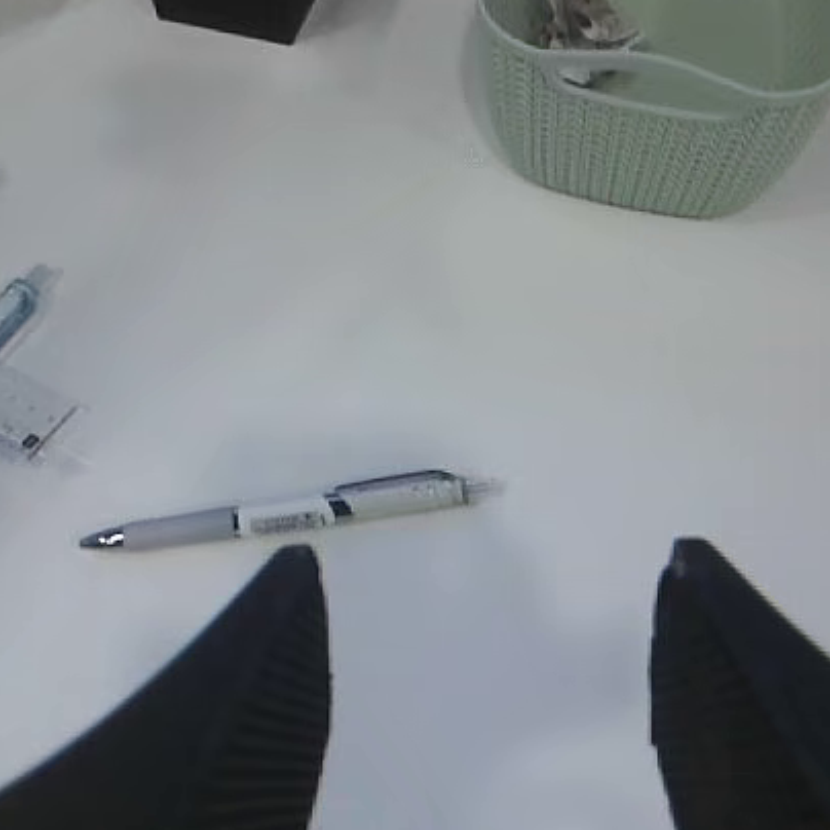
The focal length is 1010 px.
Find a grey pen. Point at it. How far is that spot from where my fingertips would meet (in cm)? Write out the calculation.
Where the fingertips would meet: at (485, 570), depth ~ 12.1 cm
Grey pen: at (288, 514), depth ~ 36.8 cm
Ahead = object depth - fingertip depth = 36.8 - 12.1 = 24.7 cm
Right of the fingertips ~ -7.4 cm
Down from the fingertips ~ 3.1 cm
Total distance = sqrt(ahead**2 + right**2 + down**2) = sqrt(24.7**2 + (-7.4)**2 + 3.1**2) = 26.0 cm
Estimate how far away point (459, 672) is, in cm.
34.9
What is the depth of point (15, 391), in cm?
39.7
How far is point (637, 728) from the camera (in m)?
0.341
